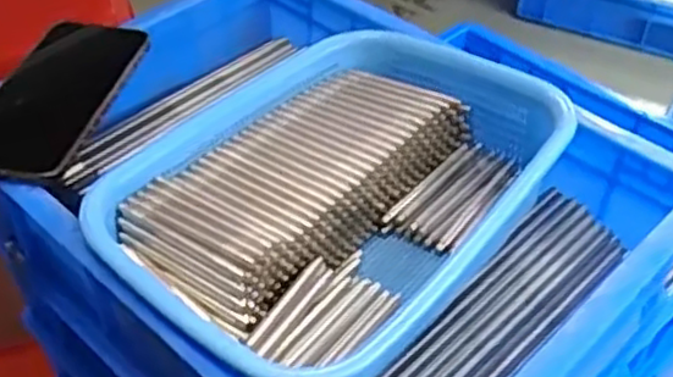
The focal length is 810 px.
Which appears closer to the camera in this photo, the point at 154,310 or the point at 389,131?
the point at 154,310

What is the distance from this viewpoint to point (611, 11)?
1.50m

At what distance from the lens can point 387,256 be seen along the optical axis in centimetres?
52.6

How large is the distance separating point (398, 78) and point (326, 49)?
0.06 meters

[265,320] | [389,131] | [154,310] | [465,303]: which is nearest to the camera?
[154,310]

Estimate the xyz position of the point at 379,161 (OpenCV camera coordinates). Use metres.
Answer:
(0.028, -0.018, 0.536)

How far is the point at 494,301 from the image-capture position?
50.2 centimetres

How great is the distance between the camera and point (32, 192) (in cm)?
48.0

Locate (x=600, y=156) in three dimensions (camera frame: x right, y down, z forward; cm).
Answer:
(17.1, -2.1, 52.9)

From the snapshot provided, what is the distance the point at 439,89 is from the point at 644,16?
1048mm

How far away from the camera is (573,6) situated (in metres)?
1.52

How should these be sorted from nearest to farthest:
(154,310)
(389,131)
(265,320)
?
(154,310) → (265,320) → (389,131)

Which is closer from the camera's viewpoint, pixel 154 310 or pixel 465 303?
pixel 154 310

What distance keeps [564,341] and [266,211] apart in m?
0.19

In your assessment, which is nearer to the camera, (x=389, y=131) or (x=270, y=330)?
(x=270, y=330)

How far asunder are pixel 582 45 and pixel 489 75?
1194 millimetres

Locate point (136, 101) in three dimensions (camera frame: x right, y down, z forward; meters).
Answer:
(-0.158, -0.069, 0.640)

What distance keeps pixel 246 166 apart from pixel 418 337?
0.506 ft

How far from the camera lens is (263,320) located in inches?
17.67

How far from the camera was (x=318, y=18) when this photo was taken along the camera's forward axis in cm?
66.8

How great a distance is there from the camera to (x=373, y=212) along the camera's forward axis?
53.7 cm

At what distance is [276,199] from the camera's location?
1.638ft

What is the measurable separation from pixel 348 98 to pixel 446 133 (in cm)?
7.4
